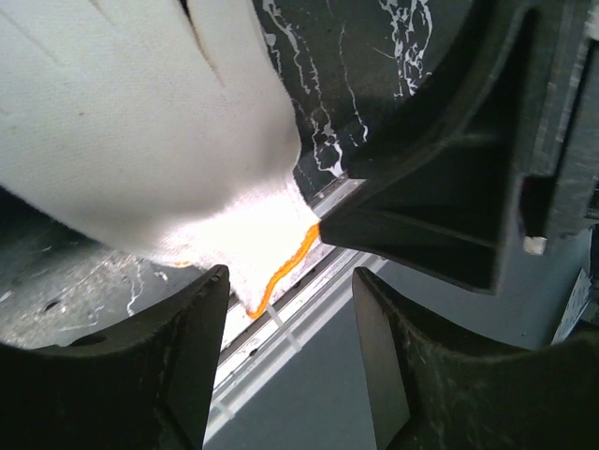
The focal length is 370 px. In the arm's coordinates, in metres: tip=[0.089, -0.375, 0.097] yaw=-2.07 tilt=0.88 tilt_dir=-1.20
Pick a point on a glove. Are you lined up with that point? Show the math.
Glove: at (148, 131)
Going straight down, the gripper lands at: (217, 238)
Offset right in the picture ≈ -0.030 m
Offset up in the picture ≈ 0.057 m
Picture right, in the arm's axes = (cos(yaw), sin(yaw)) = (cos(-2.07), sin(-2.07)) = (-0.479, -0.878)
Picture up, in the arm's axes = (-sin(yaw), cos(yaw)) = (0.878, -0.479)
Move = offset right * picture right + offset up * picture up = -0.030 * (-0.479, -0.878) + 0.057 * (0.878, -0.479) = (0.064, -0.001) m
Goal = tip + move = (0.089, -0.375) + (0.064, -0.001) = (0.153, -0.376) m
Distance to move = sqrt(0.064^2 + (-0.001)^2) = 0.064 m
Lined up (within 0.02 m)? 0.064 >= 0.02, so no
